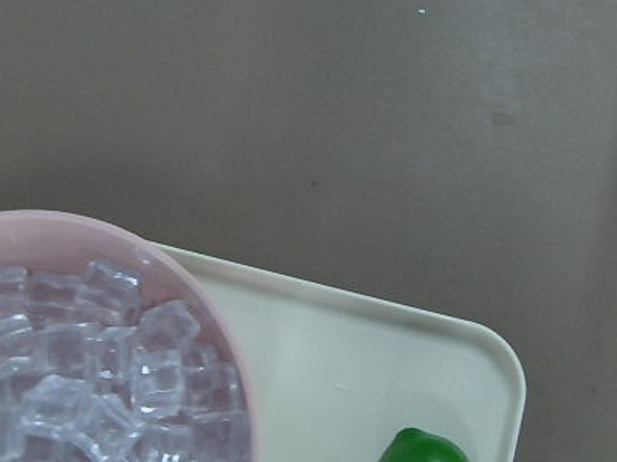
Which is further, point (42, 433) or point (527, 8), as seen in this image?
point (527, 8)

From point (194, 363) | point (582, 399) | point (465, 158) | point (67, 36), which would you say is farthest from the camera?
point (67, 36)

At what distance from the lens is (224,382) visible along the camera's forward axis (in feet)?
1.031

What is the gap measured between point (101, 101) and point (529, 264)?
0.260m

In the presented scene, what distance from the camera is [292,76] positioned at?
41.8 cm

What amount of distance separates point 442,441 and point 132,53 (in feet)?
0.915

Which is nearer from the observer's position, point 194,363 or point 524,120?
point 194,363

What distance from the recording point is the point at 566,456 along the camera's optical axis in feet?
1.180

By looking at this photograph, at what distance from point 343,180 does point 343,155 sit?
0.015m

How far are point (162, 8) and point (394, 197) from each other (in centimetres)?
18.0

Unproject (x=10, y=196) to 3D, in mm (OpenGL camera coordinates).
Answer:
(-167, 19, -415)

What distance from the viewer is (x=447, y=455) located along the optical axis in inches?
12.96

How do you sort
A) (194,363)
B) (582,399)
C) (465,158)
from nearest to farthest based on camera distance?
1. (194,363)
2. (582,399)
3. (465,158)

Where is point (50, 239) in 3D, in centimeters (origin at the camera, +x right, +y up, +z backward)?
(-11.3, -0.4, -32.4)

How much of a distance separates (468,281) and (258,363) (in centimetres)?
12.1

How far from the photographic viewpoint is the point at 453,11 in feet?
1.376

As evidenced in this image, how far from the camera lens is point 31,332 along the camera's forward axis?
1.106 ft

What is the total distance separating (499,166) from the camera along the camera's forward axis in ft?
1.300

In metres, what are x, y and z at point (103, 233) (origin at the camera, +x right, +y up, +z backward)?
(-0.086, -0.001, -0.309)

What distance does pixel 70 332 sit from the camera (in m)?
0.337

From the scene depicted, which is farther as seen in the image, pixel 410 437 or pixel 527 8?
pixel 527 8

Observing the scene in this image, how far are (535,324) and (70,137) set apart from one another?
0.280 metres

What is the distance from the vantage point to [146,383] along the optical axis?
1.048 ft
